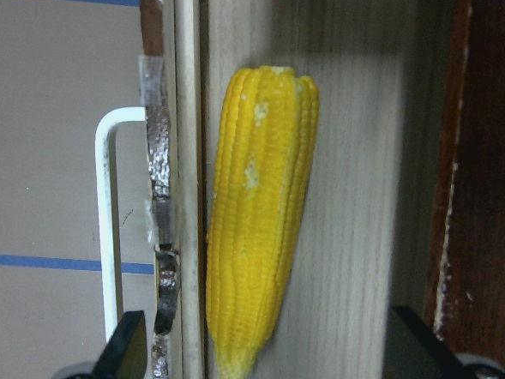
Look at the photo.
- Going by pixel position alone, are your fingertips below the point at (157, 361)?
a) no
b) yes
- a) no
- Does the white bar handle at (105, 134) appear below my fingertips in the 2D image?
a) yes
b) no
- b) no
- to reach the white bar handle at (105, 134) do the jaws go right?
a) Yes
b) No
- b) No
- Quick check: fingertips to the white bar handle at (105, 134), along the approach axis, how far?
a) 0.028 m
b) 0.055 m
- b) 0.055 m
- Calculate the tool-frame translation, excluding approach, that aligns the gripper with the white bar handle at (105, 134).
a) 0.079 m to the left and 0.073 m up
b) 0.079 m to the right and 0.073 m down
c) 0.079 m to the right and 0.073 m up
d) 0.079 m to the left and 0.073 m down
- a) 0.079 m to the left and 0.073 m up
